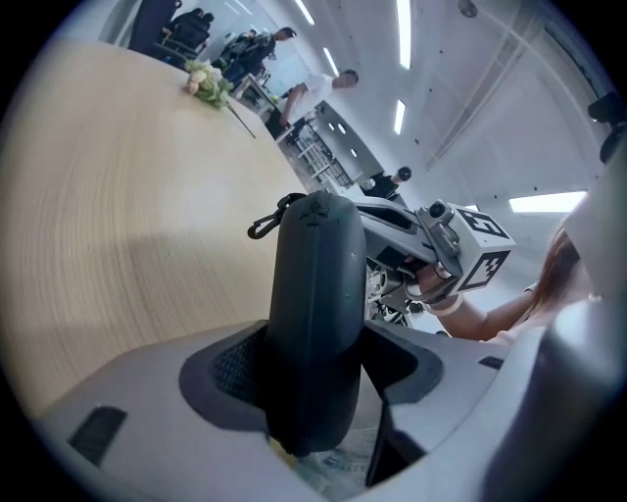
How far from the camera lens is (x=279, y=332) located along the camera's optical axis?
0.082 meters

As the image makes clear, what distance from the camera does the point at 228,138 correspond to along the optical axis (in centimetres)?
28.9

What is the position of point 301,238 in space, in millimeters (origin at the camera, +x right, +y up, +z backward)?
(-9, 6, -89)

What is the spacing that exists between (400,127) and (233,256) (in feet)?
15.187

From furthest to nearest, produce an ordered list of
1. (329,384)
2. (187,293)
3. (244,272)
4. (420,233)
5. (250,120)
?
(250,120), (244,272), (420,233), (187,293), (329,384)

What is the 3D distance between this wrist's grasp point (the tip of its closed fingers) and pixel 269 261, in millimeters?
151

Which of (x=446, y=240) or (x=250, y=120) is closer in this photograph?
(x=446, y=240)

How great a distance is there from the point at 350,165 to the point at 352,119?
1.450 m

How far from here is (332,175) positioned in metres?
4.463

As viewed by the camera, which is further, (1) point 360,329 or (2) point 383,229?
(2) point 383,229

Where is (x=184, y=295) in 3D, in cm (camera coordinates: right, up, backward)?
(-12.4, -4.4, -10.8)

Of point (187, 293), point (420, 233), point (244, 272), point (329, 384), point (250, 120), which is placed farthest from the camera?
point (250, 120)

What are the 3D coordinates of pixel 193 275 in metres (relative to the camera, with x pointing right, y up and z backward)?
(-0.125, -0.027, -0.125)

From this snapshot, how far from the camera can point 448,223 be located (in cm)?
13.0

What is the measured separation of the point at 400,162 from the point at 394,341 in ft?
16.645

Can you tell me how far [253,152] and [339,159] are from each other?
4.820 meters

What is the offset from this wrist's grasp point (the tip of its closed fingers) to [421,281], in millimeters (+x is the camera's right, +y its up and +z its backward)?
(109, 16, -33)

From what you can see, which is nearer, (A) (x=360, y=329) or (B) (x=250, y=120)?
(A) (x=360, y=329)

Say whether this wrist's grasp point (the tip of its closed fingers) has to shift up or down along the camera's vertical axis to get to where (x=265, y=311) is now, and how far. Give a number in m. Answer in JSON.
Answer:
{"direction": "down", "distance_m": 0.028}

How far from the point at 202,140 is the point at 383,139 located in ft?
16.502

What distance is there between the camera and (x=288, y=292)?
8.5 cm

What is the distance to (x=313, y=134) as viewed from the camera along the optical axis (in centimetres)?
386.7

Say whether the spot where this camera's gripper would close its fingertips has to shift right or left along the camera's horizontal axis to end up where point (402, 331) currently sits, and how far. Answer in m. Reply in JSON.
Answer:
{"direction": "right", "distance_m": 0.044}

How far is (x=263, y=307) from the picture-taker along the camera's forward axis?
17.7cm

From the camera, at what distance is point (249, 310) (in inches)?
6.27

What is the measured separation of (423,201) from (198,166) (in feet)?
16.690

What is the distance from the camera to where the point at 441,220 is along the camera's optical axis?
13.2 cm
